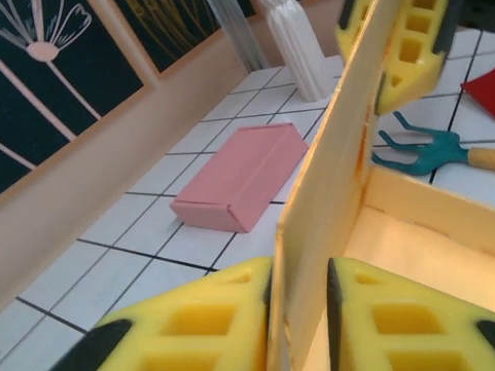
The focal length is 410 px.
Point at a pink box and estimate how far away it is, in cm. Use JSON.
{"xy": [231, 192], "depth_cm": 45.2}
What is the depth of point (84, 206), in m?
0.651
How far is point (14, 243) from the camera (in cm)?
57.1
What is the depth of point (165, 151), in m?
0.753
